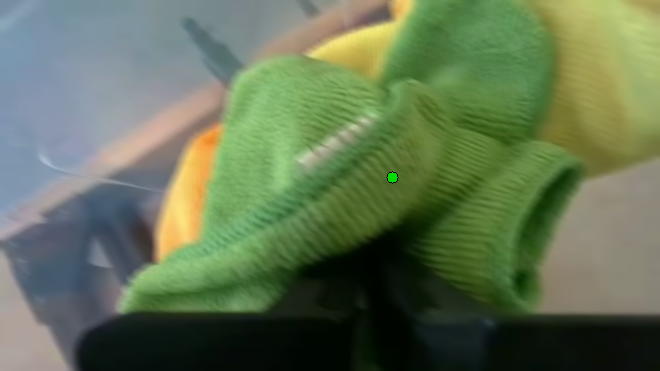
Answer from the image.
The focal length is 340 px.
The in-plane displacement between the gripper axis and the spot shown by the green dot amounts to 0.4 cm right and 3.1 cm up.
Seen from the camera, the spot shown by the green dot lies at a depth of 7.7 cm.
